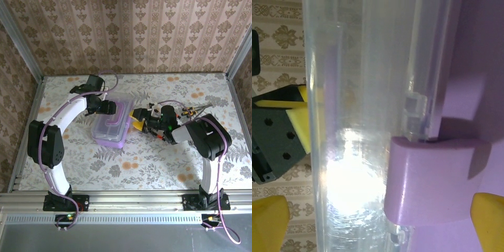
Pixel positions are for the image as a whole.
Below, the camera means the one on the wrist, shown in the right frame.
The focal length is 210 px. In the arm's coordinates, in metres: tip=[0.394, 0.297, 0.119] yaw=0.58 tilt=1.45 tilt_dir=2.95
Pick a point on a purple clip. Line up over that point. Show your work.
Purple clip: pixel (428, 179)
Where the gripper would land: (418, 202)
Offset right in the image ≈ 0.004 m
Offset up in the image ≈ 0.010 m
Image right, in the arm's axes = (cos(yaw), sin(yaw)) = (cos(0.58), sin(0.58)) = (0.836, 0.548)
Image up, in the arm's axes = (-sin(yaw), cos(yaw)) = (-0.548, 0.836)
Move = offset right * image right + offset up * image up = 0.004 * (0.836, 0.548) + 0.010 * (-0.548, 0.836) = (-0.002, 0.011) m
Target = tip + move = (0.394, 0.297) + (-0.002, 0.011) = (0.392, 0.308) m
Distance to move = sqrt((-0.002)^2 + 0.011^2) = 0.011 m
Already lined up (within 0.02 m)? 0.011 < 0.02, so yes
